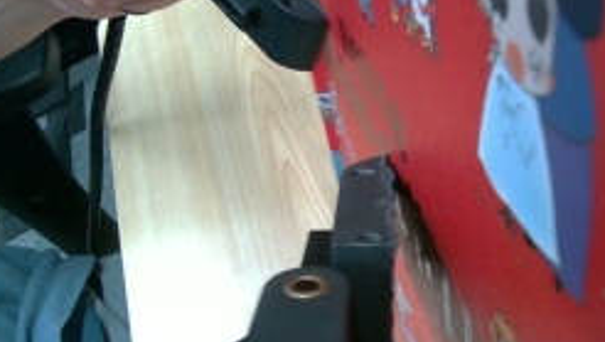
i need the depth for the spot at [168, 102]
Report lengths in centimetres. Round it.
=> 43 cm
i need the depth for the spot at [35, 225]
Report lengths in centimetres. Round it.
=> 58 cm
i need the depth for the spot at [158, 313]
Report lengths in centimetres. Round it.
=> 34 cm
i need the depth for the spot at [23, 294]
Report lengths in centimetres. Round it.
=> 39 cm
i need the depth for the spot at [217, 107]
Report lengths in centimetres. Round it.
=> 40 cm
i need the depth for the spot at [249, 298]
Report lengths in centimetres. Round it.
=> 32 cm
